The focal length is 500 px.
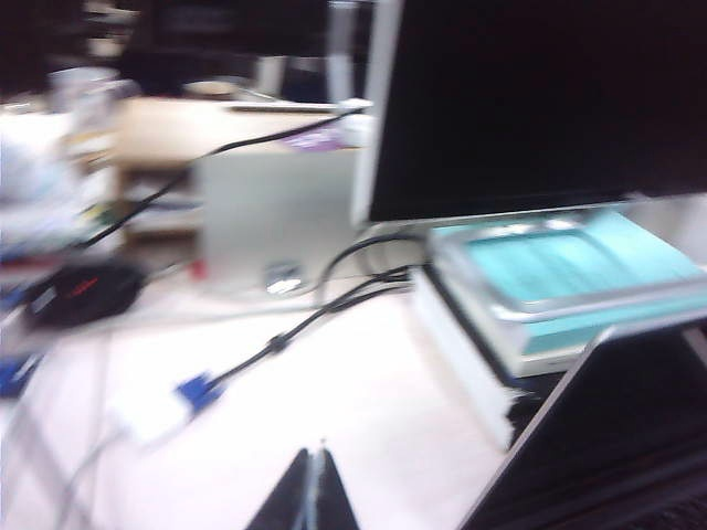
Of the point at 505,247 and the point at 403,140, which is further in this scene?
the point at 505,247

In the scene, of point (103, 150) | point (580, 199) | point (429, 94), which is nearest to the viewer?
point (429, 94)

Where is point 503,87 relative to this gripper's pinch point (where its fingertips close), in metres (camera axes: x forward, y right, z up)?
(0.252, 0.106, 0.161)

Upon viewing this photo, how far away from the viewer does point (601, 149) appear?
407 mm

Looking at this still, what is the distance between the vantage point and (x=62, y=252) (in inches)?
20.56

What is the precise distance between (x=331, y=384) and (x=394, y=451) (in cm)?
8.9

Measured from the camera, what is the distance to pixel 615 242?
1.829 feet

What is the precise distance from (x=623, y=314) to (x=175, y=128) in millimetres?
522

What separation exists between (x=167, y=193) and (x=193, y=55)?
164 millimetres

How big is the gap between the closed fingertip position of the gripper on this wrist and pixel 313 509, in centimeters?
1.3

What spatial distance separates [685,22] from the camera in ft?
1.19

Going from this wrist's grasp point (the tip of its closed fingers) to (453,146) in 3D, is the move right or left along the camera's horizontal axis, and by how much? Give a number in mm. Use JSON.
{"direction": "right", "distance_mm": 74}

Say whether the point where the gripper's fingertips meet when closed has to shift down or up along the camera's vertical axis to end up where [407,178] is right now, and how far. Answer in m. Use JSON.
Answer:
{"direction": "up", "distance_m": 0.101}

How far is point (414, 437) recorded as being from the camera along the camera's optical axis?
17.14 inches

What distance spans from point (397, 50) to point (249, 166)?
24.1 centimetres

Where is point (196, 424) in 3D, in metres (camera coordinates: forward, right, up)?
(0.423, -0.140, -0.133)

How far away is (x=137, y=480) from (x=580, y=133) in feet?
1.41

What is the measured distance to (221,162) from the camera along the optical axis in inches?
19.57

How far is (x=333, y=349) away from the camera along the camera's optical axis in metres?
0.51

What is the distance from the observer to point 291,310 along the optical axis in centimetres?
55.7

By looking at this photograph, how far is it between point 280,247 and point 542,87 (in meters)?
0.33

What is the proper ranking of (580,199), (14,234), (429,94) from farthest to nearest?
1. (14,234)
2. (580,199)
3. (429,94)

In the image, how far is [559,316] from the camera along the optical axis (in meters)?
0.44

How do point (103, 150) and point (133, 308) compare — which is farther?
point (103, 150)

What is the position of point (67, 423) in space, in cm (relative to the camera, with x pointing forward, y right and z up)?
(41.2, -24.1, -12.9)

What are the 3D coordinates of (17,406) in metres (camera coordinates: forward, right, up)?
(0.396, -0.273, -0.111)

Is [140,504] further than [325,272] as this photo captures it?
No
